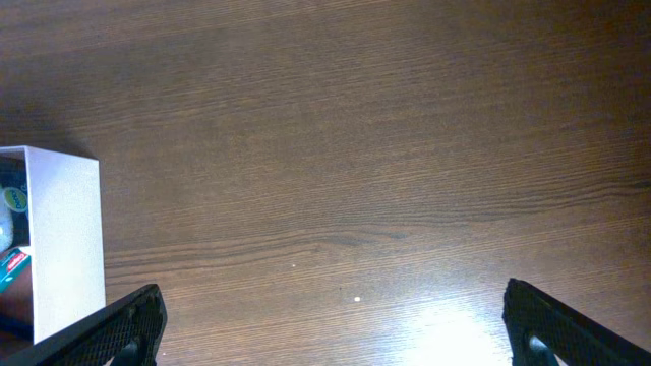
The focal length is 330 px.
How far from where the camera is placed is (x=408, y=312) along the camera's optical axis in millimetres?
365

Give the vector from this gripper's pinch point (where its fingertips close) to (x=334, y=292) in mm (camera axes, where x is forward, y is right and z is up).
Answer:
(270, 13, -87)

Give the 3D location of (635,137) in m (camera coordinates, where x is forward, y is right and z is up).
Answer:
(0.380, 0.363, 0.052)

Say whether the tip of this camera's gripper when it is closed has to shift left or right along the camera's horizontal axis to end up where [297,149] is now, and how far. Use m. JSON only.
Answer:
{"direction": "left", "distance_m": 0.028}

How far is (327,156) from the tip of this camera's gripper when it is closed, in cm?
28.7

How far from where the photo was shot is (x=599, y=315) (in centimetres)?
36.7

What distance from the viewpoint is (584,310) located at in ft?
1.21

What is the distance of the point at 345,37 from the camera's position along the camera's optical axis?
1.263ft

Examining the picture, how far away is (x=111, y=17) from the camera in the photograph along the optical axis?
1.257 ft

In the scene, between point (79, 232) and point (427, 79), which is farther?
point (427, 79)

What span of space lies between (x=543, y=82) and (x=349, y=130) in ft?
0.77

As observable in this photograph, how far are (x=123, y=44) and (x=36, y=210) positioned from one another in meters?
0.21

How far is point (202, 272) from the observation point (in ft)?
1.20

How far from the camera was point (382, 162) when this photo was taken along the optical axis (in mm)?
375

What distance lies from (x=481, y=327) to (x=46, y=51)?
1.931ft

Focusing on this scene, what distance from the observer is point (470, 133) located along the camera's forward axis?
0.38 metres

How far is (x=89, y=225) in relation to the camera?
0.34 metres

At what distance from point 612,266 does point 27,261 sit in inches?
25.36

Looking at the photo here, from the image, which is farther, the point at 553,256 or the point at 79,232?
the point at 553,256

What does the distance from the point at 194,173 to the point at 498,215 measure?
34.7 centimetres

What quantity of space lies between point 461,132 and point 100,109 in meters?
0.41

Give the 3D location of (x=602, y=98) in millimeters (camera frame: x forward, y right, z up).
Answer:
(383, 328, 99)

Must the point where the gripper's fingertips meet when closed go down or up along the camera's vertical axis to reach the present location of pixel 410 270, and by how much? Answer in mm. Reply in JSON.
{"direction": "down", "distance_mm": 64}

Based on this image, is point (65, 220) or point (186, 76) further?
point (186, 76)

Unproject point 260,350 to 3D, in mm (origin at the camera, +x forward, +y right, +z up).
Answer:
(360, -68, -184)
